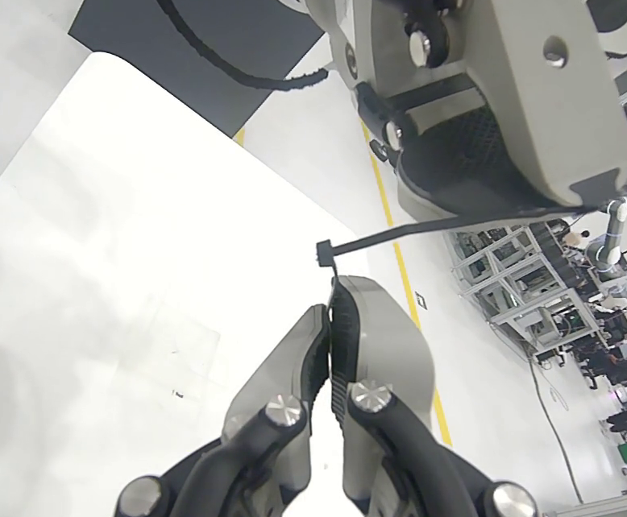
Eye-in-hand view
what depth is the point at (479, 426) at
246.8 cm

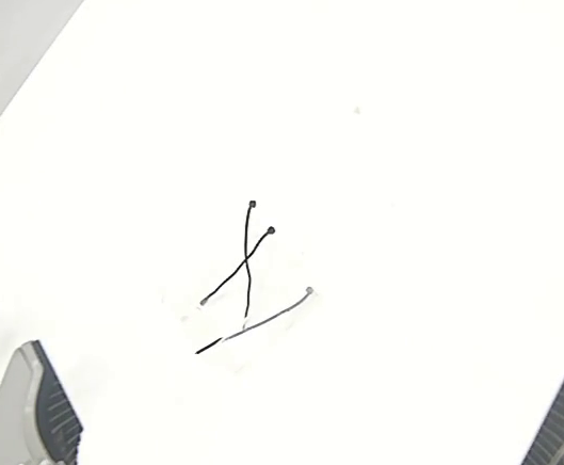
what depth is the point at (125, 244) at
49.5 cm

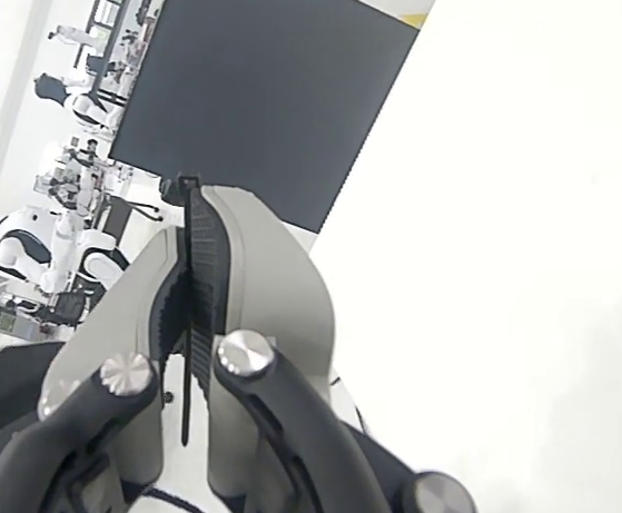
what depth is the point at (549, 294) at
36.9 cm

